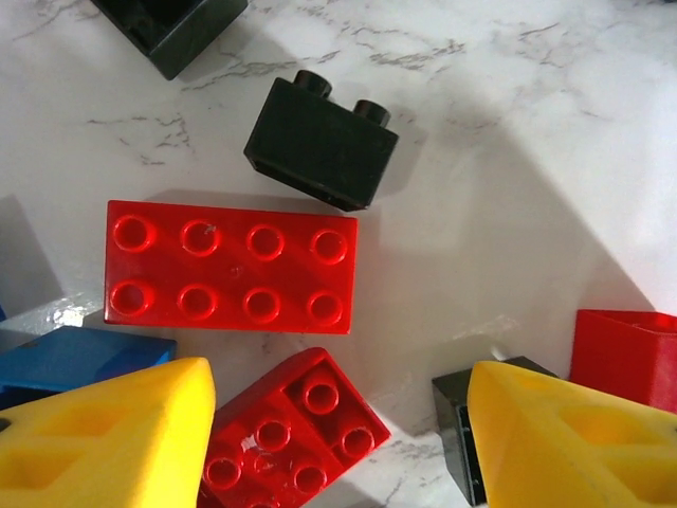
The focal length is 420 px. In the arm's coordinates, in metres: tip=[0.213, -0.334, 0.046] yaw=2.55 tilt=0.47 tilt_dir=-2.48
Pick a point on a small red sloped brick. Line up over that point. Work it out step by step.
Small red sloped brick: pixel (291, 430)
Where the gripper would land: (331, 357)
Error right in the image ~ -0.012 m
Error up in the image ~ -0.019 m
Image right, in the arm's axes = (cos(yaw), sin(yaw)) = (cos(2.55), sin(2.55)) = (-0.830, 0.558)
Image up, in the arm's axes = (-sin(yaw), cos(yaw)) = (-0.558, -0.830)
Move = error right * image right + error up * image up = -0.012 * (-0.830, 0.558) + (-0.019) * (-0.558, -0.830) = (0.021, 0.009) m
Target = tip + move = (0.213, -0.334) + (0.021, 0.009) = (0.234, -0.325) m
Distance to move = sqrt(0.021**2 + 0.009**2) = 0.023 m
Already lined up (within 0.02 m)? 0.023 >= 0.02, so no
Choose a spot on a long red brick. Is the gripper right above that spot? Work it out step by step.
Long red brick: pixel (231, 267)
Where the gripper would land: (331, 357)
Error right in the image ~ -0.027 m
Error up in the image ~ 0.025 m
Image right, in the arm's axes = (cos(yaw), sin(yaw)) = (cos(2.55), sin(2.55)) = (-0.830, 0.558)
Image up, in the arm's axes = (-sin(yaw), cos(yaw)) = (-0.558, -0.830)
Move = error right * image right + error up * image up = -0.027 * (-0.830, 0.558) + 0.025 * (-0.558, -0.830) = (0.008, -0.036) m
Target = tip + move = (0.213, -0.334) + (0.008, -0.036) = (0.221, -0.370) m
Distance to move = sqrt(0.008**2 + (-0.036)**2) = 0.037 m
Lined up (within 0.02 m)? 0.037 >= 0.02, so no
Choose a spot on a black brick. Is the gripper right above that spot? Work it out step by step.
Black brick: pixel (323, 141)
Where the gripper would land: (331, 357)
Error right in the image ~ -0.004 m
Error up in the image ~ 0.055 m
Image right, in the arm's axes = (cos(yaw), sin(yaw)) = (cos(2.55), sin(2.55)) = (-0.830, 0.558)
Image up, in the arm's axes = (-sin(yaw), cos(yaw)) = (-0.558, -0.830)
Move = error right * image right + error up * image up = -0.004 * (-0.830, 0.558) + 0.055 * (-0.558, -0.830) = (-0.027, -0.048) m
Target = tip + move = (0.213, -0.334) + (-0.027, -0.048) = (0.186, -0.382) m
Distance to move = sqrt((-0.027)**2 + (-0.048)**2) = 0.055 m
Lined up (within 0.02 m)? 0.055 >= 0.02, so no
